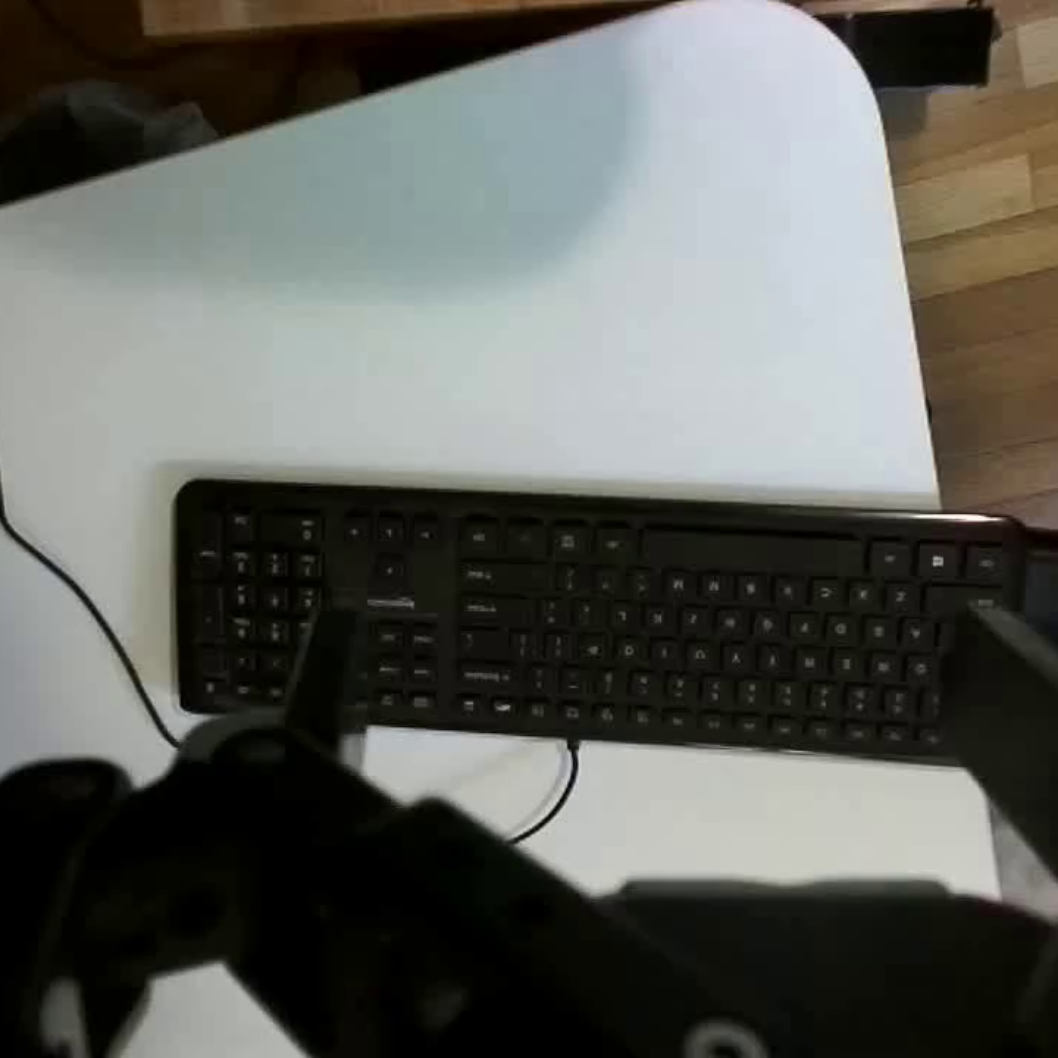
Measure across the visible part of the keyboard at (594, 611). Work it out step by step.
Actual span ≈ 13.4 cm
Edge pixels: (589, 738), (600, 499)
Span in pixels = √((600 - 589)² + (738 - 499)²) = 239 px
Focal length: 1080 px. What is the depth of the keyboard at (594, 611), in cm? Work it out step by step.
Distance from the camera = focal length · actual span / span in pixels = 1080 · 13.4 / 239 = 60.6 cm
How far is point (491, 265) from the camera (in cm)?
55.6
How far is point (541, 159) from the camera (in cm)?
53.9
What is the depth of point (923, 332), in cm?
123.5
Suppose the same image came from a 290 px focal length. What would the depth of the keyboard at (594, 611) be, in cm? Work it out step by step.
Distance from the camera = focal length · actual span / span in pixels = 290 · 13.4 / 239 = 16.3 cm
